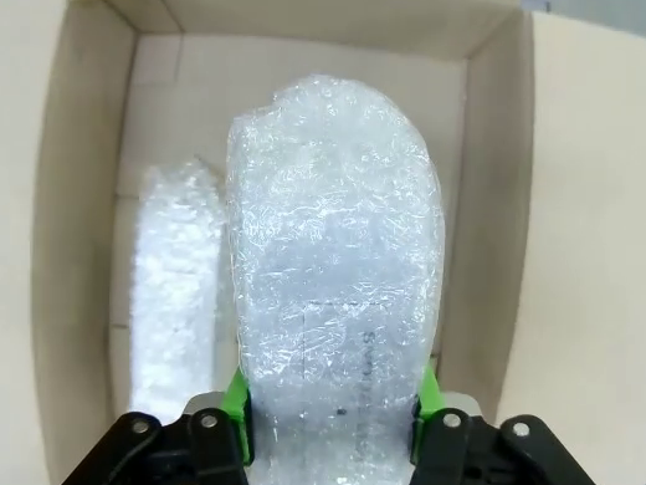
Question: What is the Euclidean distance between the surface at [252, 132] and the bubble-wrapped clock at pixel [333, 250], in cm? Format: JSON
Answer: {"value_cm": 3.5}

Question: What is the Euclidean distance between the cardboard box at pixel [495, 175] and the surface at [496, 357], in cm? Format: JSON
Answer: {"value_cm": 10.3}

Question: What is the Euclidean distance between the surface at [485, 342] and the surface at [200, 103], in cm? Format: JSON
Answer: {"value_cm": 24.4}

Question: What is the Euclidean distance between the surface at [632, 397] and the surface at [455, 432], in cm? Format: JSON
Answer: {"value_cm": 18.8}

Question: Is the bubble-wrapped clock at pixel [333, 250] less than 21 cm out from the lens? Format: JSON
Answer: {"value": true}

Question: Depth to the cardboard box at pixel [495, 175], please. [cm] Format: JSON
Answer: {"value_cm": 24.9}

